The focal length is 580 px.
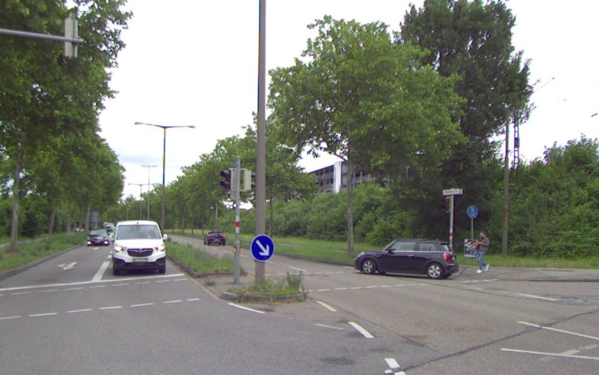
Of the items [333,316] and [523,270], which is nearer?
[333,316]

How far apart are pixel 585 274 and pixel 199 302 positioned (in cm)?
1780

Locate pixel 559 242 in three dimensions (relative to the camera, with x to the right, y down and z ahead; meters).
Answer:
(13.72, 2.90, 32.38)

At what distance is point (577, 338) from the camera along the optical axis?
9.00 meters

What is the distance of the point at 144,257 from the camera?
1838 centimetres

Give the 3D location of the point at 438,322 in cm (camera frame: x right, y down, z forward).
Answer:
(240, 227, 1023)

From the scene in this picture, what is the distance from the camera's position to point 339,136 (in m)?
34.3

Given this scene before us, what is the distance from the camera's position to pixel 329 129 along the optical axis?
33.6 meters

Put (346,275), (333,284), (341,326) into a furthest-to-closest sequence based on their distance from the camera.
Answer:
(346,275) → (333,284) → (341,326)

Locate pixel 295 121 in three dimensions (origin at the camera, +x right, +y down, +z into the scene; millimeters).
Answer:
(-272, -3283, 30658)

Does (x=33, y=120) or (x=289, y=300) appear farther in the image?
(x=33, y=120)

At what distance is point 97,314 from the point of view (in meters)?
9.99

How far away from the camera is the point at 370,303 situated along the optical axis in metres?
12.6

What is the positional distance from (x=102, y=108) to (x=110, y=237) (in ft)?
38.2

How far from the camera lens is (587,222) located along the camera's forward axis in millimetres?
33513

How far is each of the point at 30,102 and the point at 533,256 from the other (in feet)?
90.1

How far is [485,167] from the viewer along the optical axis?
40.8 metres

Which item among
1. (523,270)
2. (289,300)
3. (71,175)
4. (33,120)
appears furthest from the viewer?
(71,175)

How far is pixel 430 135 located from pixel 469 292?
1350cm

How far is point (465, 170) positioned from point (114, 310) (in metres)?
35.6

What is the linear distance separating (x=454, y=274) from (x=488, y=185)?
1730 centimetres

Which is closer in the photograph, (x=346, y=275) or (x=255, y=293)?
(x=255, y=293)

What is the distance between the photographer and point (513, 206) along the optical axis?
38.0m
